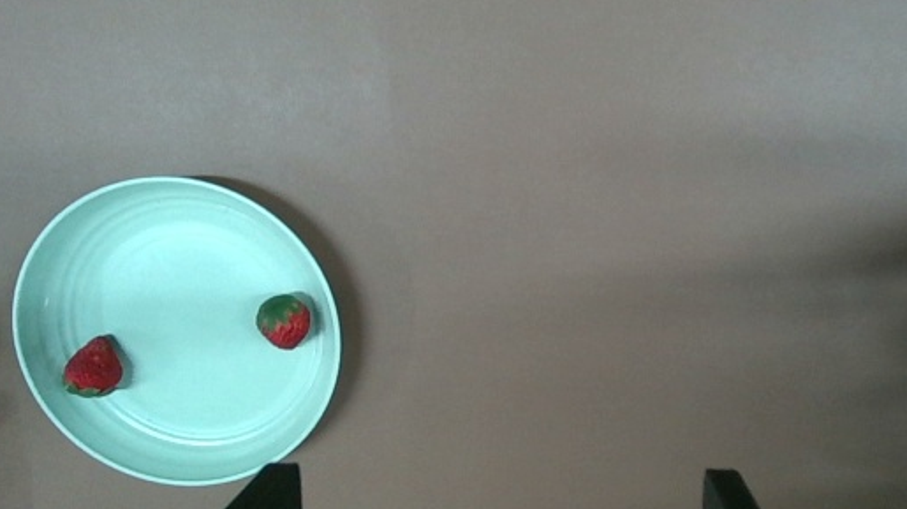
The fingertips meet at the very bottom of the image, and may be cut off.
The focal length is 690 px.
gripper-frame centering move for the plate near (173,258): Left by 22.4 cm, up by 3.3 cm
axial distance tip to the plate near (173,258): 26.5 cm
